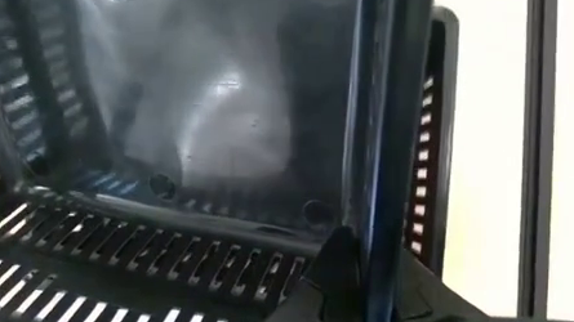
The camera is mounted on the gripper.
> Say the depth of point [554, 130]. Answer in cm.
20.7cm.
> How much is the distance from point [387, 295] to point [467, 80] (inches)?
6.2in.
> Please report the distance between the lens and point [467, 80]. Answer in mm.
195mm.
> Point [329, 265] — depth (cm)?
7.9cm.
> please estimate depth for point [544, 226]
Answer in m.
0.207m.
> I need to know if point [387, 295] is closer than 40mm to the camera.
No.
